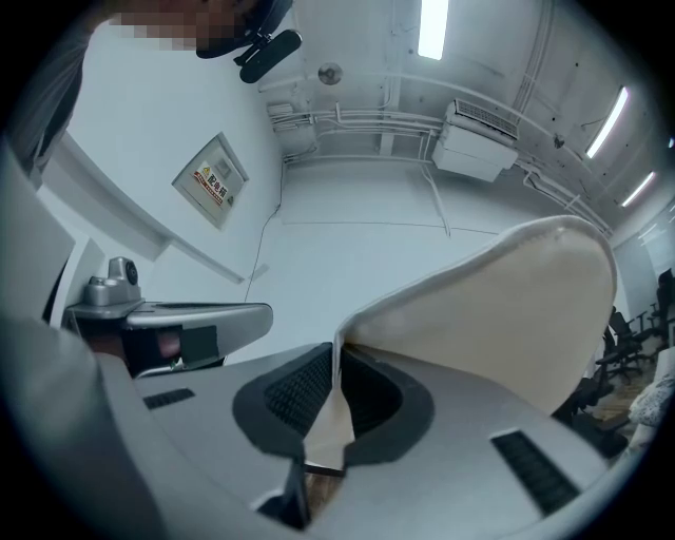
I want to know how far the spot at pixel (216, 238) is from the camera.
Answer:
The depth is 33.3 in.
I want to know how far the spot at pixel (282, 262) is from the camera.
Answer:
The depth is 51.1 in.
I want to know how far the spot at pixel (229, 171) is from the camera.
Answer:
The depth is 35.3 in.
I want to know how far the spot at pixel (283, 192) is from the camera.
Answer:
The depth is 63.0 in.
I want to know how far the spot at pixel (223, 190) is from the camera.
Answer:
The depth is 34.6 in.
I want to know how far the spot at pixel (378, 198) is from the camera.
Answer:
The depth is 57.8 in.
